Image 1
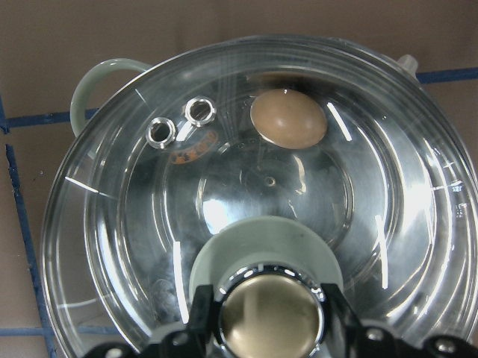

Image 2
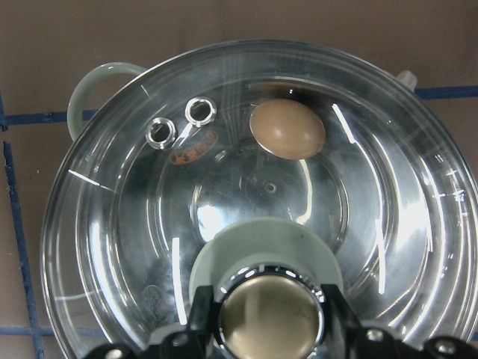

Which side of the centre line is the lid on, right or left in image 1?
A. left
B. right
A. left
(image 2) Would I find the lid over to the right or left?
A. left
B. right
A. left
